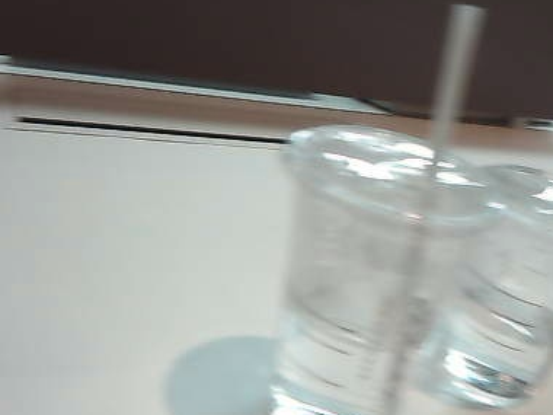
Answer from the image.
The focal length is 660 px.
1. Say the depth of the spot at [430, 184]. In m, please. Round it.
0.27m
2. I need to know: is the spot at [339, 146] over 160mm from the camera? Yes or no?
yes
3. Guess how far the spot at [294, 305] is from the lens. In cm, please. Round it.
29cm
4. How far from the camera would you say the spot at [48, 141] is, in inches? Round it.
23in
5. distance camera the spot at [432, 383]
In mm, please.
389mm
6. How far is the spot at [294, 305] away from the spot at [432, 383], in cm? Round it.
14cm
